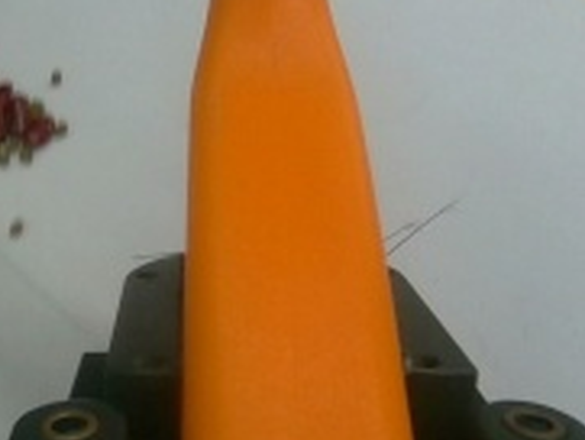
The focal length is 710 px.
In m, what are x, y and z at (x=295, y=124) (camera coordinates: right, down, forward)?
(0.000, -0.012, 0.094)

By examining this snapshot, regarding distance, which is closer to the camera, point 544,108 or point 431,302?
point 431,302

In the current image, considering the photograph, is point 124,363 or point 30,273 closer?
point 124,363

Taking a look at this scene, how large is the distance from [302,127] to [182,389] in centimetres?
3.8

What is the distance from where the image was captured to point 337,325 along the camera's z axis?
7.8 cm

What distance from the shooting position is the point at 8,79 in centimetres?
26.4

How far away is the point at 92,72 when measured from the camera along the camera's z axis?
0.274 m

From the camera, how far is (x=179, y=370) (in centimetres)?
7.8

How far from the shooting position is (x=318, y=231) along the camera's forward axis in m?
0.085

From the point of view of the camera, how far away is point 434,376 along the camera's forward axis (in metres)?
0.081

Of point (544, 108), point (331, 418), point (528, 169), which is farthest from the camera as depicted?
point (544, 108)

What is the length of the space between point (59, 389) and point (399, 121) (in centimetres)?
17.0

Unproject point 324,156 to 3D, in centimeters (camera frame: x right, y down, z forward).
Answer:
(0.4, -0.8, 9.1)

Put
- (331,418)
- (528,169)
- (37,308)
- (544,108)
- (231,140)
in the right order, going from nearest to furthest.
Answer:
(331,418) → (231,140) → (37,308) → (528,169) → (544,108)

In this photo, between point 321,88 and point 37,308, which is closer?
point 321,88

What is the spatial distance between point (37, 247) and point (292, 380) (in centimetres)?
16.7

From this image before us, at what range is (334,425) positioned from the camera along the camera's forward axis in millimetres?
71

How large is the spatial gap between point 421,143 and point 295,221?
206 mm

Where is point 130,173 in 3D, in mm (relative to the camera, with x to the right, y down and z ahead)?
(-58, -17, 246)

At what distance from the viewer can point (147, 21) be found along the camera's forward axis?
30.0cm

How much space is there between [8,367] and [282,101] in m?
0.138

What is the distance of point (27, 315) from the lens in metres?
0.204

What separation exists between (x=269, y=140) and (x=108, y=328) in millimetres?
133
